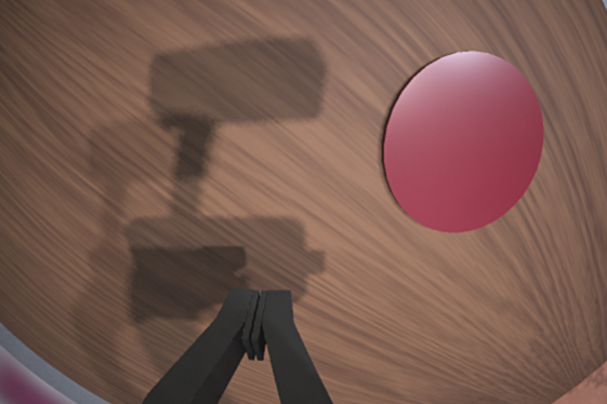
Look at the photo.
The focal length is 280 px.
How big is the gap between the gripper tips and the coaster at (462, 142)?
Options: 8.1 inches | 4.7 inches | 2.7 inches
4.7 inches
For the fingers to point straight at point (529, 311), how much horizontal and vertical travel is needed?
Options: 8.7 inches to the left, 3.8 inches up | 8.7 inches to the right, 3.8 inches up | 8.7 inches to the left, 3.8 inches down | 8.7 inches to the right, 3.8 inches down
8.7 inches to the right, 3.8 inches down
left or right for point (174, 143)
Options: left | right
left
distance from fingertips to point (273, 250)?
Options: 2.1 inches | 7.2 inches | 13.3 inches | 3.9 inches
2.1 inches
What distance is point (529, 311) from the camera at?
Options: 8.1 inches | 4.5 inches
8.1 inches
